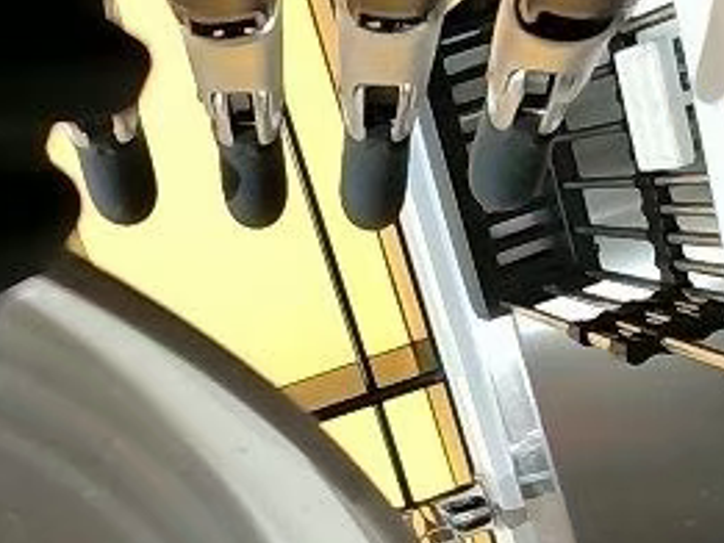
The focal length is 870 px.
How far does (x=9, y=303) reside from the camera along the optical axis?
10.8 centimetres

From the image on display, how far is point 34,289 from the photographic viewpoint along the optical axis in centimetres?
10.6

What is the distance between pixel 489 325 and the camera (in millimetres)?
643

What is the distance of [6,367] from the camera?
0.114 metres

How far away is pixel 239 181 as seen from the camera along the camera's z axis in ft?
0.541

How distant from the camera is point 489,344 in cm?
64.7

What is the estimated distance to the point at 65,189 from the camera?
66 millimetres

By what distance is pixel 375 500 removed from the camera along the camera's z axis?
131 millimetres

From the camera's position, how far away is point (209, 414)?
12.0 cm
